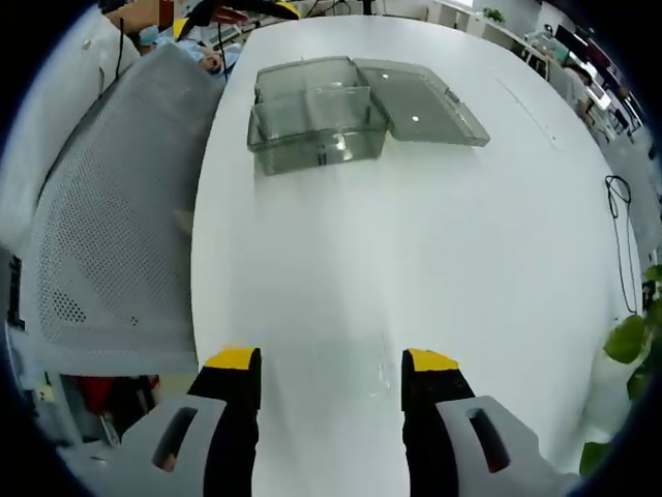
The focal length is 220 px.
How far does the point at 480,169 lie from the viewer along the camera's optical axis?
0.608 ft

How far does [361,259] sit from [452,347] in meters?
0.101

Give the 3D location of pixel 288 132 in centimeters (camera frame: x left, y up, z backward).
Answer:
(4.6, 12.7, -20.1)

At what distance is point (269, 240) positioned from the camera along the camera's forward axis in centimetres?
17.3

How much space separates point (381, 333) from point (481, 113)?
0.331 metres

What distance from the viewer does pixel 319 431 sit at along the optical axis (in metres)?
0.126

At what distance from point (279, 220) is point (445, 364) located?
15.7cm

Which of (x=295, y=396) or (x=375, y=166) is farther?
(x=375, y=166)

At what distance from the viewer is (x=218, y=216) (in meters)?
0.184

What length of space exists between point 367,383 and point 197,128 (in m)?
0.369

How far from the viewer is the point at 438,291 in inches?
6.04

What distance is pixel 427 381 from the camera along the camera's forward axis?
7.1 centimetres

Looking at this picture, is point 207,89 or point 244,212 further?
point 207,89

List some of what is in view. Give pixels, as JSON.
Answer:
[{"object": "box", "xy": [320, 124]}, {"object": "grey mesh chair", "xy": [114, 207]}]

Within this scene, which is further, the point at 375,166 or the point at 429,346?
the point at 375,166

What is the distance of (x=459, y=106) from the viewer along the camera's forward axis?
0.181 meters

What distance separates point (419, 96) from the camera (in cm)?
19.3

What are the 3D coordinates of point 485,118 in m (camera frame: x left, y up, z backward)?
(-0.223, 0.196, -0.213)
